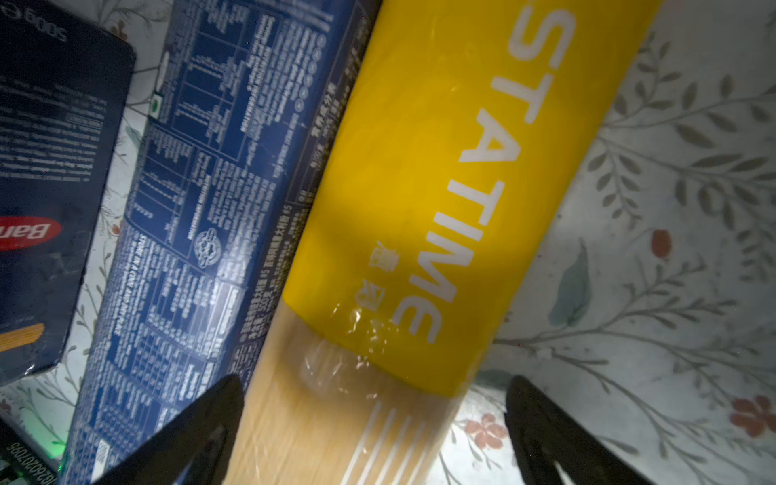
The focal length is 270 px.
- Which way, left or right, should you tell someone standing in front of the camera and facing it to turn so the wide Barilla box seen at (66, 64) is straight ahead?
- Right.
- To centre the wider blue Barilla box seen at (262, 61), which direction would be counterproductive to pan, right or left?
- Right.
